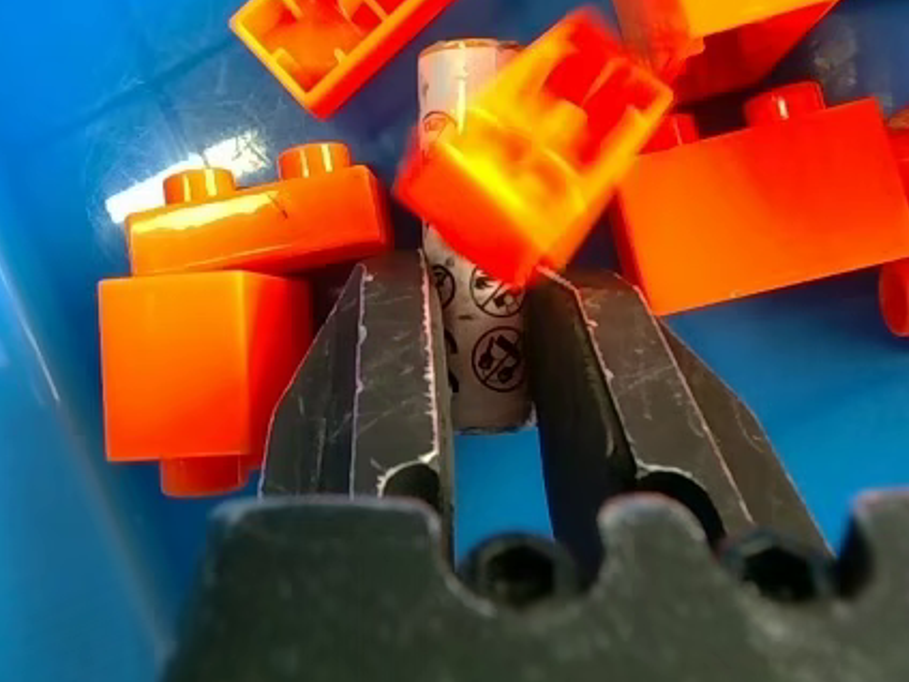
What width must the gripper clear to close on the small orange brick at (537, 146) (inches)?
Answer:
Around 0.6 inches across.
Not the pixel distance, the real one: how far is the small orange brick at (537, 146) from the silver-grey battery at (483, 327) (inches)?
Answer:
1.3 inches or so.
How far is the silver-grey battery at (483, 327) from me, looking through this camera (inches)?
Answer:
I'd estimate 4.2 inches.
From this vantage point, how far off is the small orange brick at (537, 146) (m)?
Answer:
The camera is 0.081 meters from the small orange brick at (537, 146).
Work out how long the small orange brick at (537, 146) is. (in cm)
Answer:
It measures roughly 2.8 centimeters.
